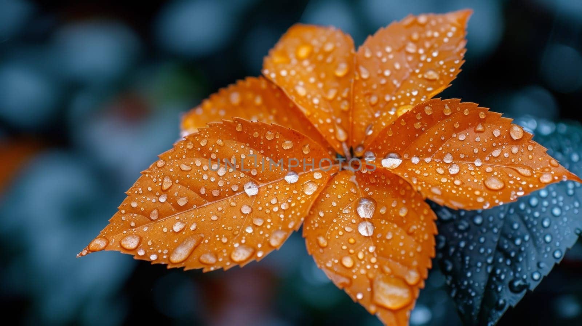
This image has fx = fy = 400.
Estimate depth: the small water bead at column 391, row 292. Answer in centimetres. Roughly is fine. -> Close to 8 cm.
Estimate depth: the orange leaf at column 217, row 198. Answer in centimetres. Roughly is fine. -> Close to 9 cm.
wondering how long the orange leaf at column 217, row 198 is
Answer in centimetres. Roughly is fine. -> Around 6 cm long.
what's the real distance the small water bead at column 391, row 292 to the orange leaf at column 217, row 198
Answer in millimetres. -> Somewhere around 43 mm.
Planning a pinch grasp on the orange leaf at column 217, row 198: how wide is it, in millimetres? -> Around 31 mm, I'd say.
